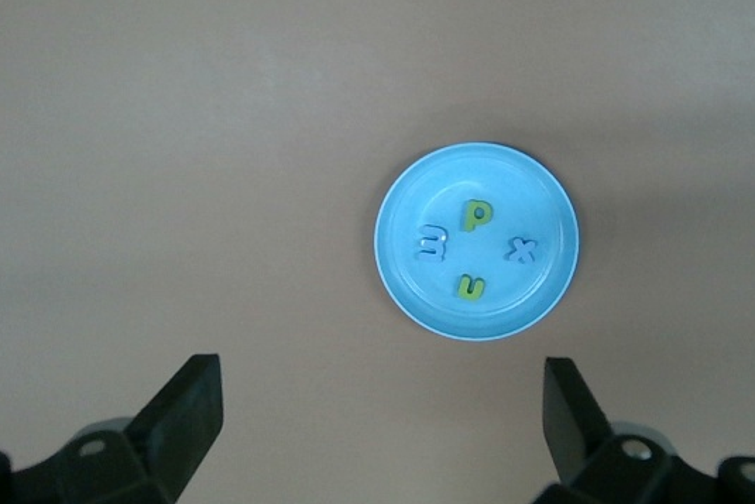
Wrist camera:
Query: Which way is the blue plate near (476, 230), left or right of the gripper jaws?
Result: Confirmed: right.
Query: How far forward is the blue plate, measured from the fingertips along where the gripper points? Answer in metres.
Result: 0.393 m more.
